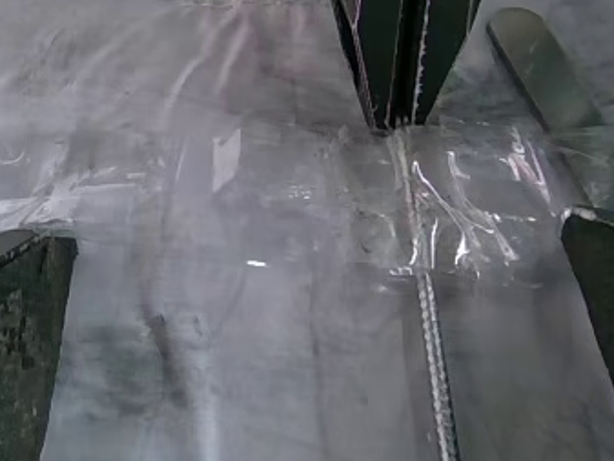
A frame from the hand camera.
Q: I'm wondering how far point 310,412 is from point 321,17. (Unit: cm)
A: 8.2
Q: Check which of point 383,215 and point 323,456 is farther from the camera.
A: point 383,215
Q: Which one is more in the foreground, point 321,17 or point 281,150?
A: point 281,150
